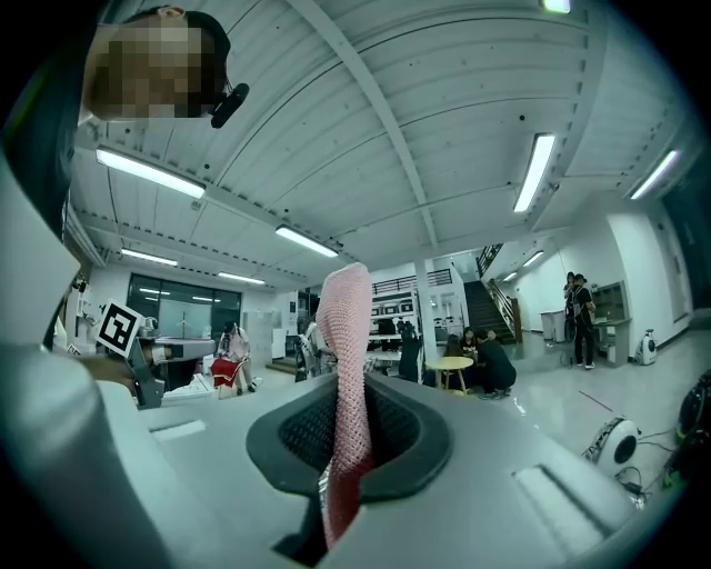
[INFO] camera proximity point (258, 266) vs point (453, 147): point (453, 147)
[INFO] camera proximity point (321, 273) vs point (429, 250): point (429, 250)
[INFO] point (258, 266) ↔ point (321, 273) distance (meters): 1.8
